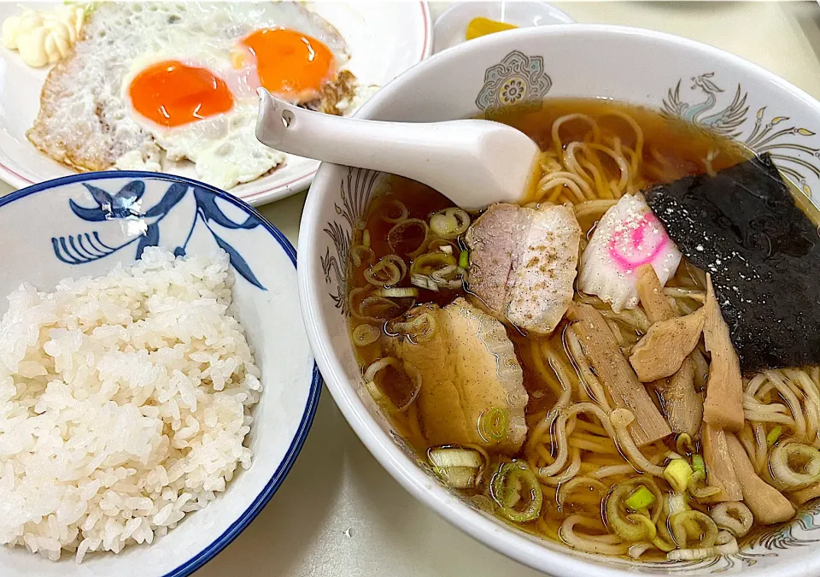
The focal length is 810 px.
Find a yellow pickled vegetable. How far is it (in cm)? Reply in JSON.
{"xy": [485, 27], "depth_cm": 45.2}
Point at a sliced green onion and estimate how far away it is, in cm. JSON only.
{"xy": [517, 491], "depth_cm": 27.9}
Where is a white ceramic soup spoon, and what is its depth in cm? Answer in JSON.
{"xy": [410, 150], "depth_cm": 29.6}
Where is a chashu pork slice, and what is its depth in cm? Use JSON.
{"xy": [467, 378], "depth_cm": 29.0}
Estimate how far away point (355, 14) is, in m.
0.503
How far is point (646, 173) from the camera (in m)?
0.354
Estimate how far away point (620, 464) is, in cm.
28.9
